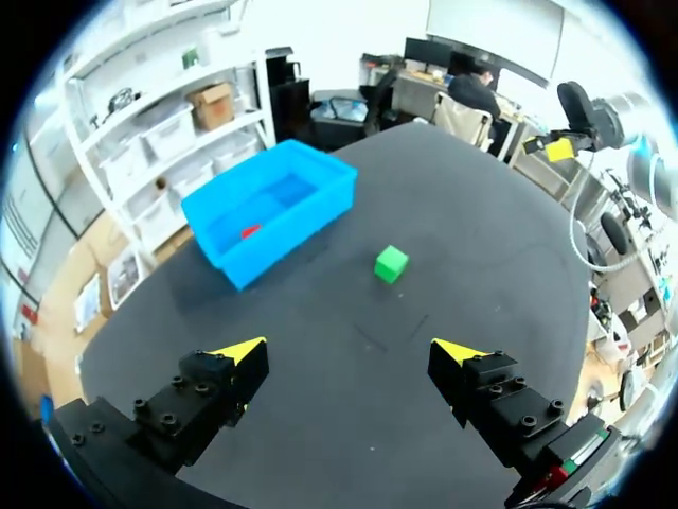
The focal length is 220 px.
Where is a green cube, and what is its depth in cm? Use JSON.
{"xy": [392, 262], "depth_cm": 26.9}
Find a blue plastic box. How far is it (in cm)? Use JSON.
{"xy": [292, 188], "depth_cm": 38.3}
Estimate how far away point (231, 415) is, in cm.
6.0
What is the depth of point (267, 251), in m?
0.27
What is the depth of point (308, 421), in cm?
18.4
